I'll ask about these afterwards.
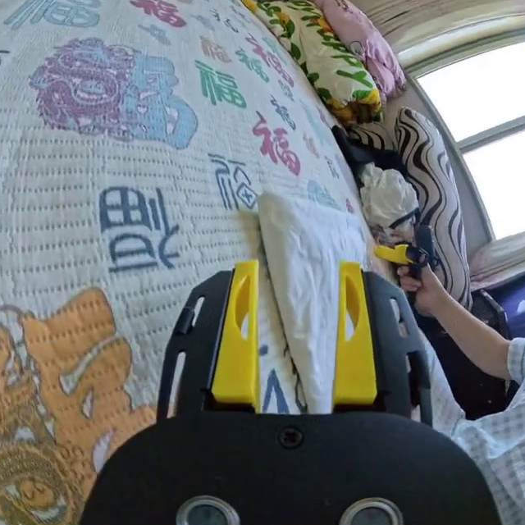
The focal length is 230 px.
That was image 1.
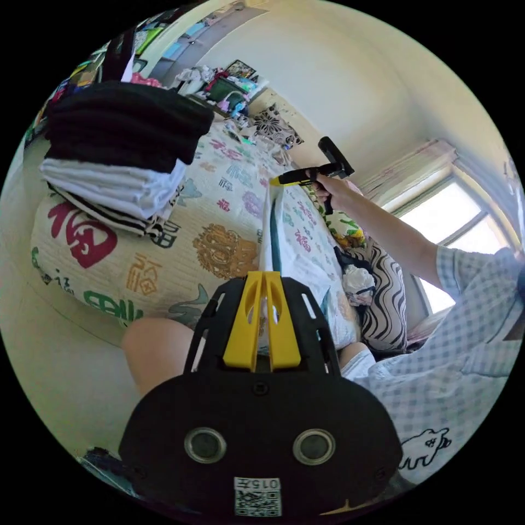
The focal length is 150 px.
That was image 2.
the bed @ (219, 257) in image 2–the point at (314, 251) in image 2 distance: 52.4 cm
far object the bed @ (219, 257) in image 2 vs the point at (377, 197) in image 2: The point at (377, 197) in image 2
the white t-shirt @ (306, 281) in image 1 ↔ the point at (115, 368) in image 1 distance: 19.9 cm
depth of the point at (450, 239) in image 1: 62.0 cm
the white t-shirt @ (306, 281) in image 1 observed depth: 25.4 cm
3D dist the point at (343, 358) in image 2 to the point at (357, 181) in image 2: 236.8 cm
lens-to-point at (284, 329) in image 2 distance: 7.4 cm
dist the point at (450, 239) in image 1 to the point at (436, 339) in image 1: 35.1 cm
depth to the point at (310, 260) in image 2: 63.3 cm
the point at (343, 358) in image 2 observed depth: 54.3 cm
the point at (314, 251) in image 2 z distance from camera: 71.9 cm
